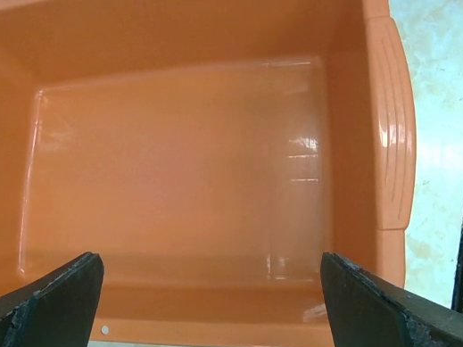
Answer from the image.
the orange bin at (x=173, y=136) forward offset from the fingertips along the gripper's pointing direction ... 8.9 inches
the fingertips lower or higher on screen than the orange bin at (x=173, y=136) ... Lower
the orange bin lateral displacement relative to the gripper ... Left by 1.4 inches
